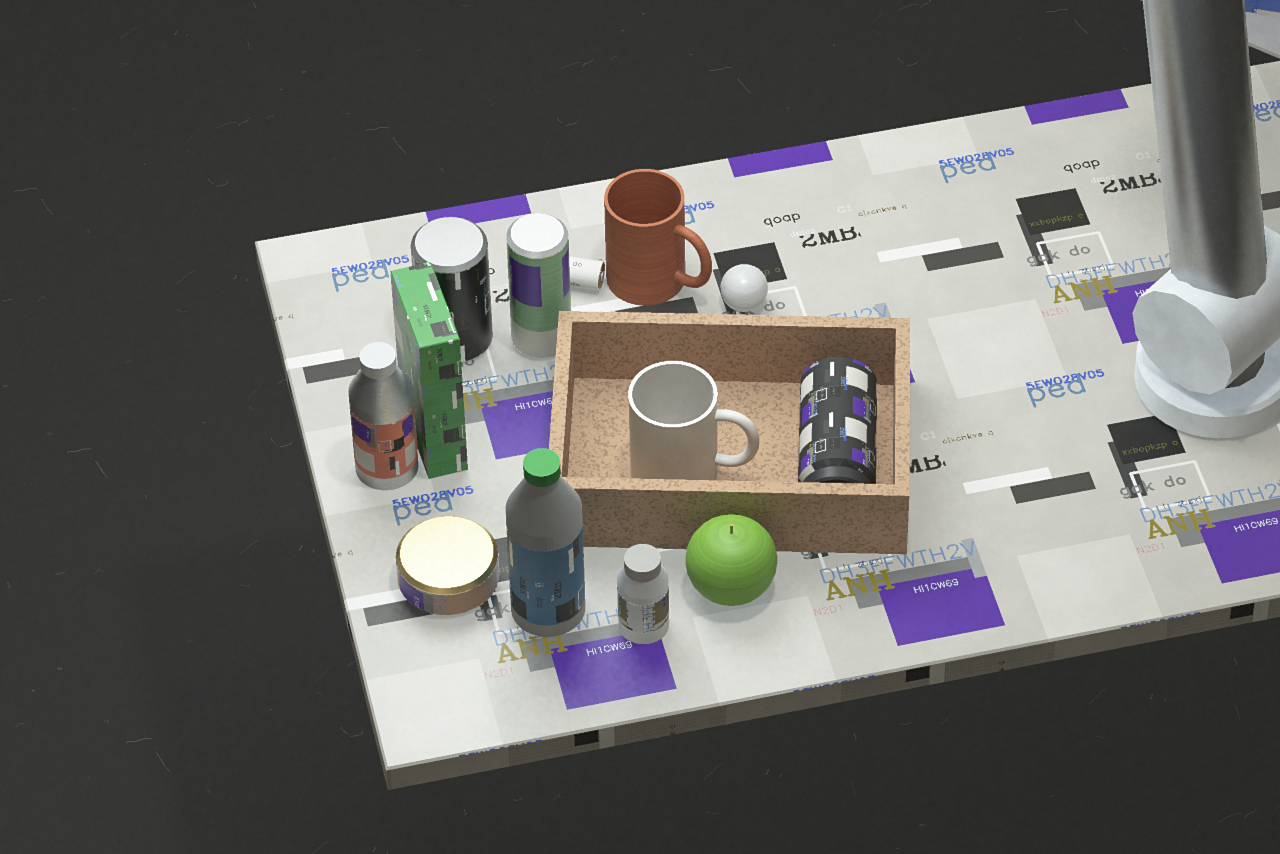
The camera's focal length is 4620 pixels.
Euclidean the box at (x=431, y=368)–the spot at pixel (x=295, y=440) = 98 centimeters.
the spot at pixel (x=295, y=440) observed depth = 478 centimeters.
viewer distance to the bottle at (x=545, y=548) = 373 centimeters.
